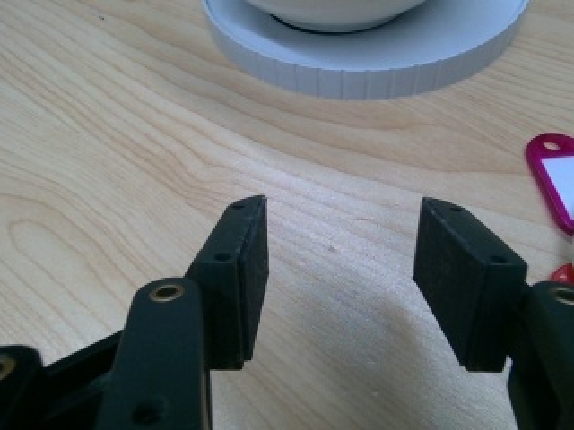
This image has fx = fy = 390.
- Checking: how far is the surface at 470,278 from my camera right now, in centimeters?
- Roughly 7.3 centimeters.
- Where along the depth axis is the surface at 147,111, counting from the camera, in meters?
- Roughly 0.180 meters from the viewpoint.
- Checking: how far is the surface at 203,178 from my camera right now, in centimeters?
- That's 15.6 centimeters.
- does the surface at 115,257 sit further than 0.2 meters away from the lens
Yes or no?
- no
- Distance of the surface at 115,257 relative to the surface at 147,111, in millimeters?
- It's about 72 millimeters.
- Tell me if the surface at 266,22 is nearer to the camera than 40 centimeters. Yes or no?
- yes
